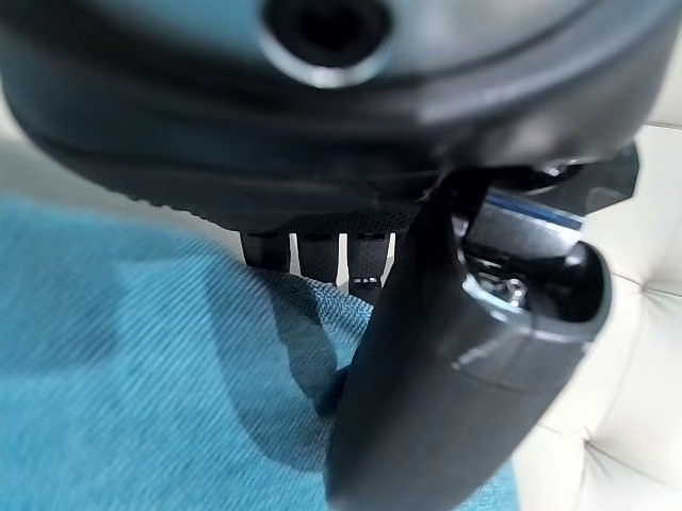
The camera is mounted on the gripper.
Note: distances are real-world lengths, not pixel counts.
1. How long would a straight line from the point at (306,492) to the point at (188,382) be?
4.8 cm.
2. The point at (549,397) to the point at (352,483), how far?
5.6 cm.
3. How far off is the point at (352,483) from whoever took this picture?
8.9 cm.
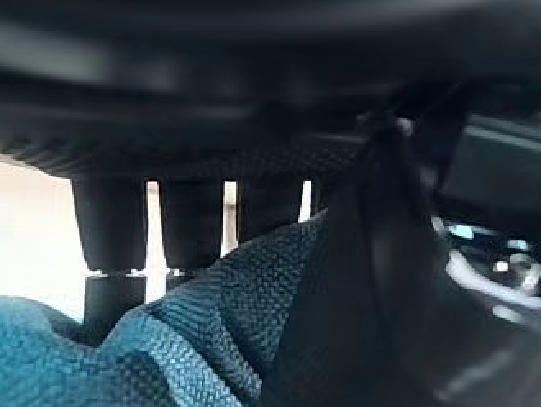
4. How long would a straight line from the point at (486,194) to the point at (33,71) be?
6.1 cm.
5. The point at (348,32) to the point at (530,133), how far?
2.7 cm.
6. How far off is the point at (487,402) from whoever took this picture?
6.1 cm.
